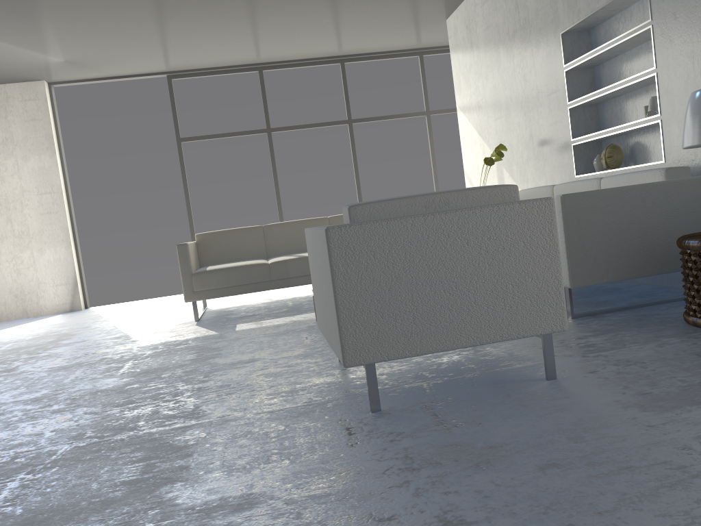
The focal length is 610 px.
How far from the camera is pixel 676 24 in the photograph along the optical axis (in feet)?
10.1

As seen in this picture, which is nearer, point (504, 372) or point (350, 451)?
point (350, 451)

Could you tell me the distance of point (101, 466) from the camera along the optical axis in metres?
1.74

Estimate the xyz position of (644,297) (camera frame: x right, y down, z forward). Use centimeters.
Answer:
(154, 18, 317)

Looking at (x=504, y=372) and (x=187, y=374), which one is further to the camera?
(x=187, y=374)

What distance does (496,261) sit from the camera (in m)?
1.92

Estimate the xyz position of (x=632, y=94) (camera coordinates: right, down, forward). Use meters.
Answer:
(1.77, -1.06, 3.81)

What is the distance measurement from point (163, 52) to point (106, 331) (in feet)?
9.85

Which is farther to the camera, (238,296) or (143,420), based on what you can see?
(238,296)

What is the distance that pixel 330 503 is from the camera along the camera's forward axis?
133 centimetres

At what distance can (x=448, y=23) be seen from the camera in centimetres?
620

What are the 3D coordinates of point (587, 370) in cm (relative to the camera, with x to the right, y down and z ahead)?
(80, 36, 205)

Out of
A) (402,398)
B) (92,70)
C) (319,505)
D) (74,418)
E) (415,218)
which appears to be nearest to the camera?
(319,505)

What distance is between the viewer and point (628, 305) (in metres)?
2.94

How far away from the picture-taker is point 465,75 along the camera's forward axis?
5.96m

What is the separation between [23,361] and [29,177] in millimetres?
3473

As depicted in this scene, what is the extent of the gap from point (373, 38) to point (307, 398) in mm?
5282

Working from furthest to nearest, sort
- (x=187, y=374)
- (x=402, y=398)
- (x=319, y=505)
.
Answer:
(x=187, y=374), (x=402, y=398), (x=319, y=505)

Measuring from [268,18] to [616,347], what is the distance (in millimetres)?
4460

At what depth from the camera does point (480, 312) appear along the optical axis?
1920 mm

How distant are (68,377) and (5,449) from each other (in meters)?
1.12

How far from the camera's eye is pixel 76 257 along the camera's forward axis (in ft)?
22.1

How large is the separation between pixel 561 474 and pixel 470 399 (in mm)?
587
